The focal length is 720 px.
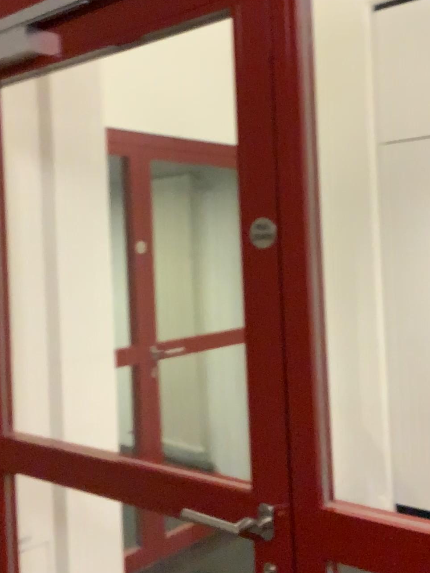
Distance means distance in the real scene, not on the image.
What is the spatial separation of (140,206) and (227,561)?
1757 mm

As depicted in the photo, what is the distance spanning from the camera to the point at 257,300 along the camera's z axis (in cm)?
137

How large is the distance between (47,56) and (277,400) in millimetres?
991

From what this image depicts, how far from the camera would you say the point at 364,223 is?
418 centimetres

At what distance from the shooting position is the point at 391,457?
13.9 ft

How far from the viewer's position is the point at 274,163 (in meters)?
1.36

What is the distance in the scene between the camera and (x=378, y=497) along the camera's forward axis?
4.32m

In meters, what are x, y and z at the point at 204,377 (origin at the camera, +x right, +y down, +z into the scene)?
(-0.07, 0.59, 4.75)

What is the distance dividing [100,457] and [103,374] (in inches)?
40.7

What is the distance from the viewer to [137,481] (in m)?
1.62

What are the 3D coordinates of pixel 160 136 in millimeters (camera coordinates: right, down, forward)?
(-260, -719, 3414)

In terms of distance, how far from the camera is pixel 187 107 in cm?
401

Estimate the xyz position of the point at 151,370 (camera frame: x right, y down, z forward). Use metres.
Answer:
(-0.27, 0.36, 3.07)

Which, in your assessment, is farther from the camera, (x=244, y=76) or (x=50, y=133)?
(x=50, y=133)

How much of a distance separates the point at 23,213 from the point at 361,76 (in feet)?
8.12

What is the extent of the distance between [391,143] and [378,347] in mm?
1181

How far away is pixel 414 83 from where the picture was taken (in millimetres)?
3939

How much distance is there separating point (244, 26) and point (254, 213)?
36cm

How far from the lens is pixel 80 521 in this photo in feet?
8.32
